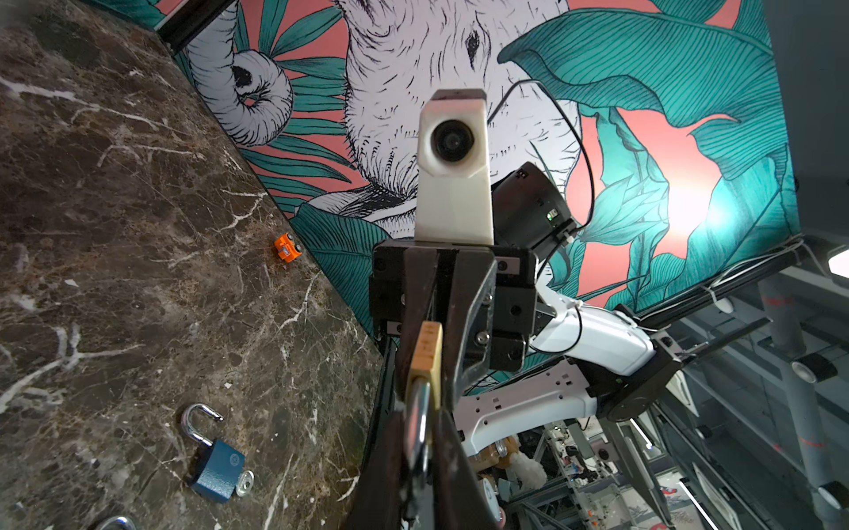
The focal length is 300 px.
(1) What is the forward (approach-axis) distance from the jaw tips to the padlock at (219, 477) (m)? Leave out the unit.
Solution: 0.092
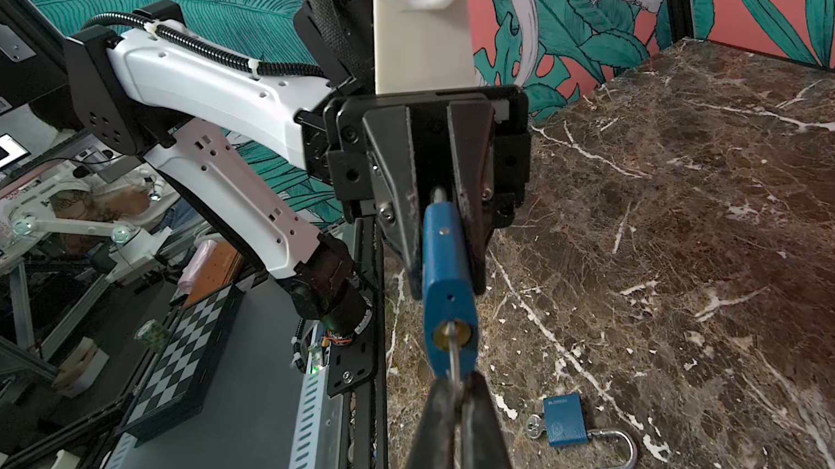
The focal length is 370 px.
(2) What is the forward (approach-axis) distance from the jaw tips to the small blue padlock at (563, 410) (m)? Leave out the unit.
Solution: 0.152
